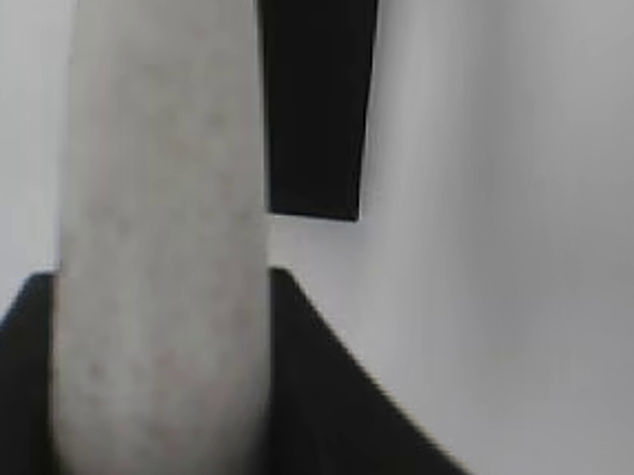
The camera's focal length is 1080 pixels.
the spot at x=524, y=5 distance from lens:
28 cm
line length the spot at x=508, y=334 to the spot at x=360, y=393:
21 cm
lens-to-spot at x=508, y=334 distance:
30 cm
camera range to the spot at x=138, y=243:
9 cm
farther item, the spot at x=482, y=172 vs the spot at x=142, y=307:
the spot at x=482, y=172
